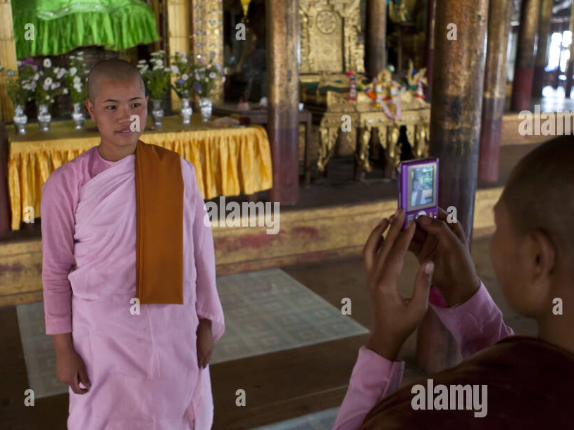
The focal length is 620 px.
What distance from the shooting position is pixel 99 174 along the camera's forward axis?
173 cm

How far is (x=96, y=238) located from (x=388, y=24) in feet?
34.3

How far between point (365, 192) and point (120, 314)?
14.8 feet

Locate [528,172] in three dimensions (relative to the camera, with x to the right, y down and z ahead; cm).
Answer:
(31, -5, 82)

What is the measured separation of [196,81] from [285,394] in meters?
3.55

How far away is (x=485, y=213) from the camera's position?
6129 mm

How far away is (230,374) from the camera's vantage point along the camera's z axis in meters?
3.26

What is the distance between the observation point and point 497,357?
0.79 m

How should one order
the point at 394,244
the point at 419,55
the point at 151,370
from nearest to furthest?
the point at 394,244 → the point at 151,370 → the point at 419,55

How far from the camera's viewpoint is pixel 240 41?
10171 millimetres

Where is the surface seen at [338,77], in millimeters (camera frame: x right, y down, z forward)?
(580, -1571, 7249)

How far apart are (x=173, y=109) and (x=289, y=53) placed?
2.70 m

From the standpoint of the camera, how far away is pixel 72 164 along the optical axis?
175 cm

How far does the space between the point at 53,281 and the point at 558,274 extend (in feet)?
4.48

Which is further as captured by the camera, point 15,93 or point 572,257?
point 15,93

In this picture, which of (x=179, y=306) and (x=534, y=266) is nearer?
(x=534, y=266)

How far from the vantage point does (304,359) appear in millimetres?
3448

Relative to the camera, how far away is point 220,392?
3070 millimetres

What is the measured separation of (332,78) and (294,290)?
3.48 metres

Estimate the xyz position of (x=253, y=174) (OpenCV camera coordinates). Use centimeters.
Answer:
(-29, -35, 530)

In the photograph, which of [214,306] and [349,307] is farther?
[349,307]

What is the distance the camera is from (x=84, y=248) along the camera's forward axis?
1715 mm

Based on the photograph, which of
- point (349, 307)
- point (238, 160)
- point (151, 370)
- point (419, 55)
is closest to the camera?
point (151, 370)
